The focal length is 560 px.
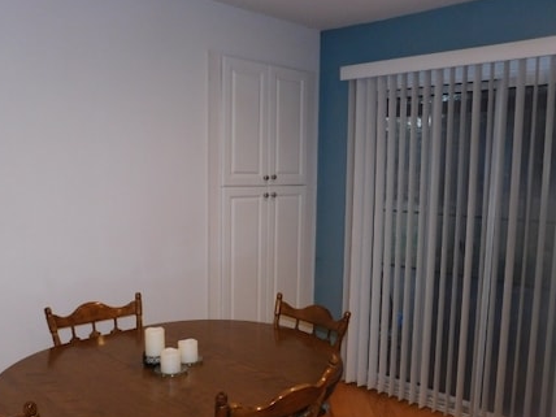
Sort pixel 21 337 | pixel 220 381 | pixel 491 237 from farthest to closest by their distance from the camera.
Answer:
pixel 491 237, pixel 21 337, pixel 220 381

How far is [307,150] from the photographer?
12.9ft

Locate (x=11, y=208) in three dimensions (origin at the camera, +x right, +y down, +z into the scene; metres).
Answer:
(-1.20, 0.00, 2.54)

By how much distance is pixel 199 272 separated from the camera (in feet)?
10.8

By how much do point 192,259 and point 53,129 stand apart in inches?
41.4

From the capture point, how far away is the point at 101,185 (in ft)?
9.35

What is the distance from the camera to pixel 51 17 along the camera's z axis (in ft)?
8.67

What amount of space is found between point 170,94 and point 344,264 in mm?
1617

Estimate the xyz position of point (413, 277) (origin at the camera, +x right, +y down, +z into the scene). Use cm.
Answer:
(84, 43, 347)

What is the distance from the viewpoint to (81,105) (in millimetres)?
2762

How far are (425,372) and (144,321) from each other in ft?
5.59

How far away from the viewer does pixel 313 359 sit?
2182mm

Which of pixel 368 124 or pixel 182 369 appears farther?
pixel 368 124

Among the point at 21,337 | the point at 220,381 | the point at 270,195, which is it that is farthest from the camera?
the point at 270,195

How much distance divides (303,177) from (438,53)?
1.18 metres

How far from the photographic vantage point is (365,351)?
3725mm

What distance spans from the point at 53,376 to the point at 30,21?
5.21ft

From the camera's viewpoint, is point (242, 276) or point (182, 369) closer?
point (182, 369)

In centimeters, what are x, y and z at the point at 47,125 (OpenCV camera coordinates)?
(-107, -38, 265)

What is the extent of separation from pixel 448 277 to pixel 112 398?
85.8 inches

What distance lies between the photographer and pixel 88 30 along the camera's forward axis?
278 cm

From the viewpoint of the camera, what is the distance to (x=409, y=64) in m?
3.34
